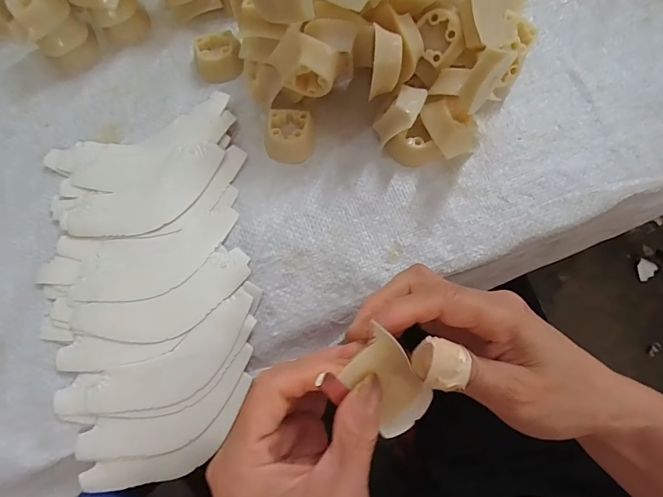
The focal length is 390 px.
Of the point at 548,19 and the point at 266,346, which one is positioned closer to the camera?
the point at 266,346

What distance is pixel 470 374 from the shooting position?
0.174 m

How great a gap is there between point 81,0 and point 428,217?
1.043 feet

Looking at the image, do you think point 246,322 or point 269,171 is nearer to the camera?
point 246,322

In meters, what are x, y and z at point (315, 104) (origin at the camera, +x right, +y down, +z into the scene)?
(-0.012, -0.113, 0.302)

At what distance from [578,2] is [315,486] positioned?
40.6 centimetres

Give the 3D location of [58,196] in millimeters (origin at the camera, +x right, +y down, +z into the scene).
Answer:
(-203, -39, 286)

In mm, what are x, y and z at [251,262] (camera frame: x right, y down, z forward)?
(-55, 10, 268)

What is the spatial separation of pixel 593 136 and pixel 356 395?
0.267 m

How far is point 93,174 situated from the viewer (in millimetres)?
288

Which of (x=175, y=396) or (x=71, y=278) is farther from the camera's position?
(x=71, y=278)

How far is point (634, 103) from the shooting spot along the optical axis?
29.5 centimetres

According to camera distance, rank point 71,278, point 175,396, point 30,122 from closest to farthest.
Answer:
1. point 175,396
2. point 71,278
3. point 30,122

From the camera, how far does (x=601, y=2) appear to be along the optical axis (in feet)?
1.059

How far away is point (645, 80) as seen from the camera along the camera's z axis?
0.983 feet

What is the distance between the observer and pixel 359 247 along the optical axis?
0.272m

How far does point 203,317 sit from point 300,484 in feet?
0.419

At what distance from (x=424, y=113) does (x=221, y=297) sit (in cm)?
18.9

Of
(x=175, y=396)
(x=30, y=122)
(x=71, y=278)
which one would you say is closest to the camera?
(x=175, y=396)

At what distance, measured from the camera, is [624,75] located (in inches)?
11.91

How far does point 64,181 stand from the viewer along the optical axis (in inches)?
11.34

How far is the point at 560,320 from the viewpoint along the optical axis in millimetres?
944

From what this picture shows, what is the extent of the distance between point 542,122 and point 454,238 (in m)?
0.119
